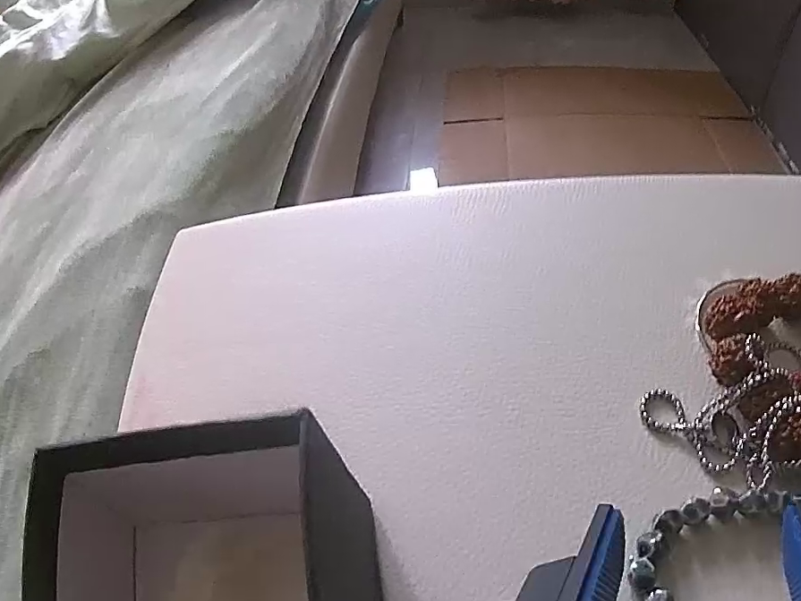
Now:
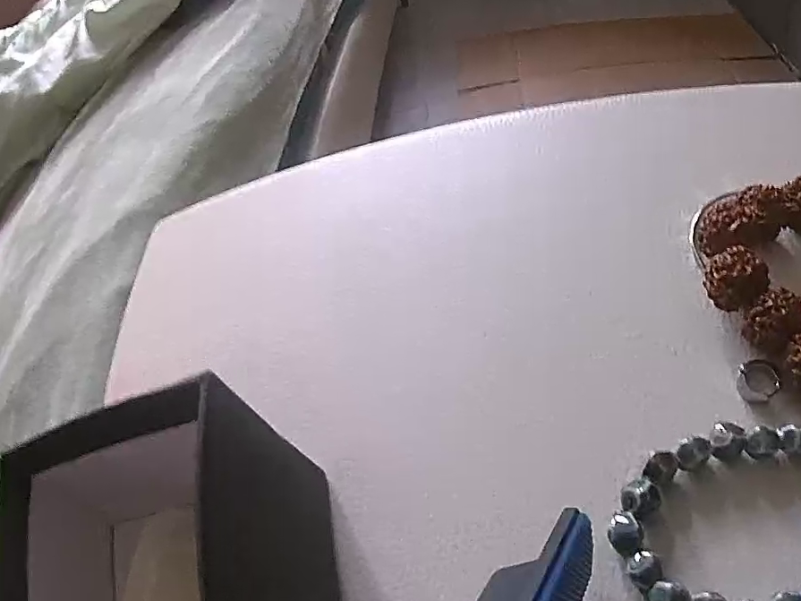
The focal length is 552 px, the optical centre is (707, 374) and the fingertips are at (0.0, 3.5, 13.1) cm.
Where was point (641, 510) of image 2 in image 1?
[654, 555]
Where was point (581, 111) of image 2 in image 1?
[598, 186]
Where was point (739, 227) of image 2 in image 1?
[742, 317]
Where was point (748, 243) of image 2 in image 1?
[748, 330]
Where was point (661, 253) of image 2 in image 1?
[670, 330]
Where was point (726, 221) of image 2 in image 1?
[731, 311]
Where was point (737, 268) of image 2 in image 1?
[740, 354]
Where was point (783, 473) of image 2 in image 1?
[767, 530]
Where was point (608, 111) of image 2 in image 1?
[622, 188]
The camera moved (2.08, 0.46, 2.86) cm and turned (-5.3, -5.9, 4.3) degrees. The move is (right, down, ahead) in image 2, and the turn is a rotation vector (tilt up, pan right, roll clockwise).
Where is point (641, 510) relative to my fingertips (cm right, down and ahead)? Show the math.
Same point in image 1: (654, 555)
Lens distortion: small
With the camera's turn undone = (654, 555) rotated by (5.3, 5.9, -4.3) degrees = (723, 501)
Parallax in x = 723 − 641 = 82 px
Pixels from centre = 723 − 707 = 16 px
Depth = (focal length × move right − pixels from centre × move ahead) / parallax = (552 × 2.08 − 16 × 2.86) / 82 = (1148.16 − 45.76) / 82 = 1102.4 / 82 = 13.4 cm
Right of the camera = (x − centre x) × depth / focal length = (641 − 707) × 13.4 / 552 = -1.6 cm
Down from the camera = (y − centre y) × depth / focal length = (510 − 374) × 13.4 / 552 = 3.3 cm
Offset = (right, down, depth) − fingertips = (-1.6, 3.3, 13.4) − (0.0, 3.5, 13.1) = (-1.6, -0.2, 0.3) cm
Is that point where the fingertips would close? yes
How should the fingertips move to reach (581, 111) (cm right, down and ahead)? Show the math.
Same point in image 1: (598, 186)
Lens distortion: too large to triangulate
Depth ≈ 21.2 cm
Right of the camera ≈ -5.4 cm
Down from the camera ≈ -11.2 cm
Offset = (right, down, depth) − fingertips = (-5.4, -11.2, 21.2) − (0.0, 3.5, 13.1) = (-5.4, -14.7, 8.1) cm
Is that point where the fingertips would close? no
